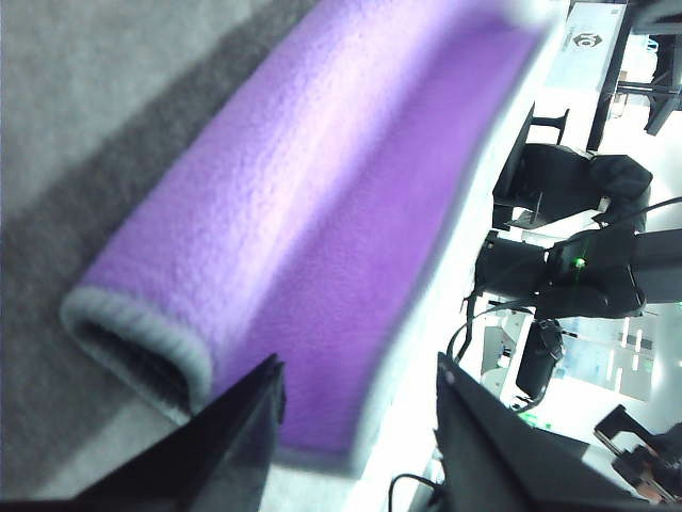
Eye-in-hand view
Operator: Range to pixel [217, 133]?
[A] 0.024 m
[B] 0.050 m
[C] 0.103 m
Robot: C
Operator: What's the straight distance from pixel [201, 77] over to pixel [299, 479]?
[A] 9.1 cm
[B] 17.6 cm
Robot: B
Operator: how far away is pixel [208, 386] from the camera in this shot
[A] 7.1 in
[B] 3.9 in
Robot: B
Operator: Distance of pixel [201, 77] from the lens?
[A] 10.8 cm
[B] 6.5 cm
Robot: A
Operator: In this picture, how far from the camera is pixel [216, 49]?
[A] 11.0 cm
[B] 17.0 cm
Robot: A
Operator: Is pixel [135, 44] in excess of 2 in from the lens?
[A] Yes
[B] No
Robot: A
